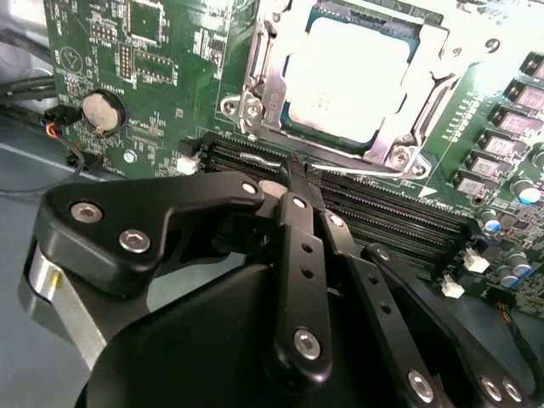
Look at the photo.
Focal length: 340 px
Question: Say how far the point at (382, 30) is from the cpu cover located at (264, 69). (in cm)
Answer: about 4.8 centimeters

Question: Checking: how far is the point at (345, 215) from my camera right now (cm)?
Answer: about 17.8 centimeters

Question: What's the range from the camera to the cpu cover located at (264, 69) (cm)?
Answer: about 14.2 centimeters

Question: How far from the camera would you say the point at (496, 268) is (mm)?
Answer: about 176 millimeters

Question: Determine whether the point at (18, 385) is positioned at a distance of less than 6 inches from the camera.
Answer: yes

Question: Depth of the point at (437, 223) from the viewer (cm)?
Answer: about 16.8 centimeters

